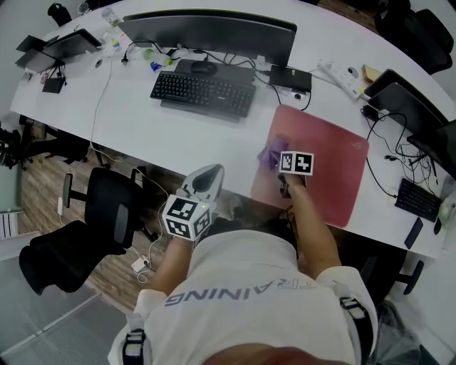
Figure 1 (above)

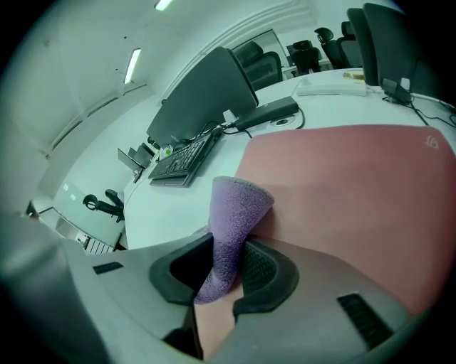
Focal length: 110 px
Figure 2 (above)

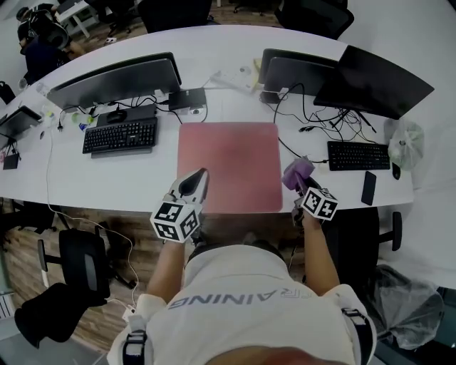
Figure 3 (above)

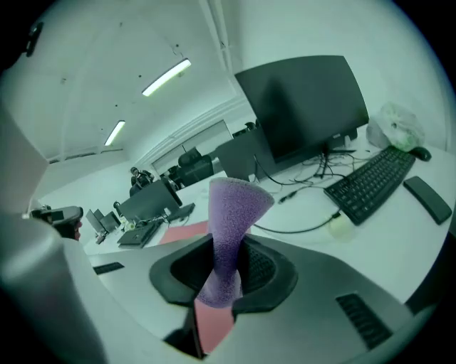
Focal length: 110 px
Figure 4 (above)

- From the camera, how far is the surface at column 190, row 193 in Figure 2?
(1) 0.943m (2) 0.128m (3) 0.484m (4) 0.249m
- 4
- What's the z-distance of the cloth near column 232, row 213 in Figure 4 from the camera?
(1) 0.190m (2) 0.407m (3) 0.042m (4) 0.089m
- 4
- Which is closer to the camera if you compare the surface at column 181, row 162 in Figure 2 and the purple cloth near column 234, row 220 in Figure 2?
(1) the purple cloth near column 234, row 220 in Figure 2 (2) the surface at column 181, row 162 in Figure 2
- 1
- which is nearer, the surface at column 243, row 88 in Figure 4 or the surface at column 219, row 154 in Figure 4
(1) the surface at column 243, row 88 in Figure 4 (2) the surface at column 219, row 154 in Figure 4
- 1
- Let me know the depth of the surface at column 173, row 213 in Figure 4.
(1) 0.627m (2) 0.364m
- 1
